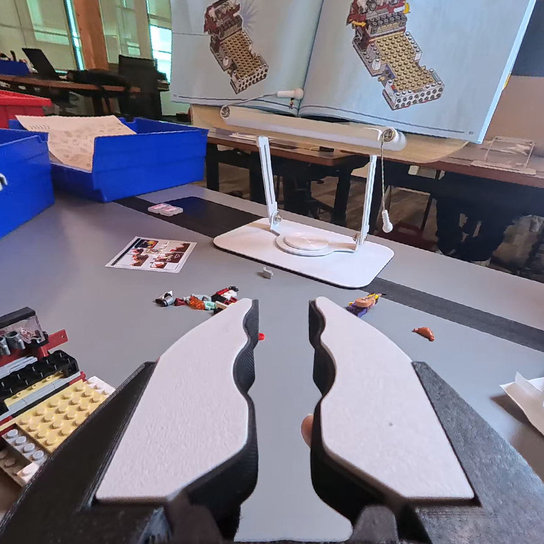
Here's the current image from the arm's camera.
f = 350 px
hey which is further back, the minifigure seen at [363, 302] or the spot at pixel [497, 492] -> The farther one is the minifigure seen at [363, 302].
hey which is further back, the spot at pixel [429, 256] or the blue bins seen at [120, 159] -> The farther one is the blue bins seen at [120, 159].
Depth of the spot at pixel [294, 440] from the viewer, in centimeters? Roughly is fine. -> Maybe 21 cm.
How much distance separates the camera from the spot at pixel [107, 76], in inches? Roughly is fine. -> About 124 in.
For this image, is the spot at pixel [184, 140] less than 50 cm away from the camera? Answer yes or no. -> No.
